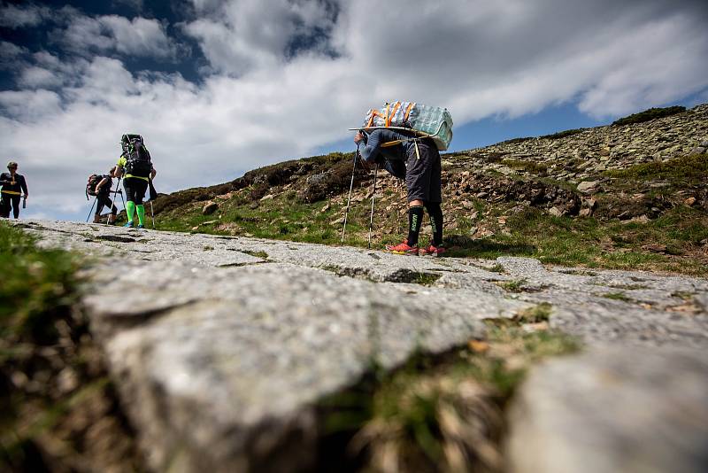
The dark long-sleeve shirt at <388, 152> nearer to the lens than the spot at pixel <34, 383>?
no
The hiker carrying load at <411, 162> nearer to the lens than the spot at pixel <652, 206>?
yes
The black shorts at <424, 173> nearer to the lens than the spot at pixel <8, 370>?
no
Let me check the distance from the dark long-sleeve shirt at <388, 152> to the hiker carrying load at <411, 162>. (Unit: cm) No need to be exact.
30
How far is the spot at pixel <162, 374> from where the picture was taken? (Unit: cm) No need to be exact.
99
